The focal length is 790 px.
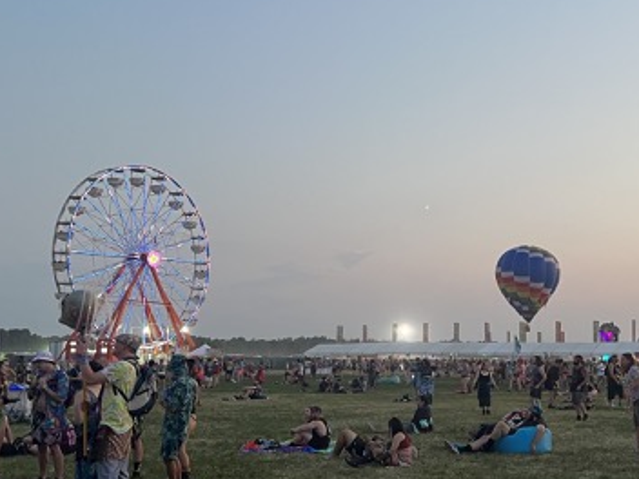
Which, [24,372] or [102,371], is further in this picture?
[24,372]

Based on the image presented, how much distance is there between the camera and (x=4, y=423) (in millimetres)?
11840

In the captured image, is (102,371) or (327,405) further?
(327,405)

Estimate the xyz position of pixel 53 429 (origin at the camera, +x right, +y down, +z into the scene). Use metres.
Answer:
(-3.59, 2.61, 11.27)

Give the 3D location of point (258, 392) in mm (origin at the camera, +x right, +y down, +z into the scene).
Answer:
(-2353, 6112, 31726)

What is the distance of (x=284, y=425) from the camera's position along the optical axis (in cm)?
1995

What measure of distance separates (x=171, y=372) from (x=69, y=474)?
312cm

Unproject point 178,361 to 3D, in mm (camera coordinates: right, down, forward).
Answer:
(-1814, 1618, 10630)

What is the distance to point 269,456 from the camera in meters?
14.2

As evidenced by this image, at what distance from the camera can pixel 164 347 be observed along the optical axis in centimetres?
4808

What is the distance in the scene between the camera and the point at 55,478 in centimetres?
1188

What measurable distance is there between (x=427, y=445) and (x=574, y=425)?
6.05 m

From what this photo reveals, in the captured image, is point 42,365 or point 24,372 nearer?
point 42,365

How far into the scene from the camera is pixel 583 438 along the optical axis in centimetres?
1653

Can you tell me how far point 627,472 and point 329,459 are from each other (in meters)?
4.97

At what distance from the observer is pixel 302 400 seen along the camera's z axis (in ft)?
100

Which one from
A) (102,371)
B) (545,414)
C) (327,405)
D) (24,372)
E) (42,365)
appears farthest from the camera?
(24,372)

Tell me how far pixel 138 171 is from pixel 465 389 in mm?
20114

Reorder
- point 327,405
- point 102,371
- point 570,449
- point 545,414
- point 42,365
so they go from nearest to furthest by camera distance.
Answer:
1. point 102,371
2. point 42,365
3. point 570,449
4. point 545,414
5. point 327,405

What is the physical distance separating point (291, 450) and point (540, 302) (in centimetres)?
3897

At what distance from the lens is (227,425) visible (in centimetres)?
2032

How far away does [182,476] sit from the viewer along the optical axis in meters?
11.1

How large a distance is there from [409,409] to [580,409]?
20.7 ft
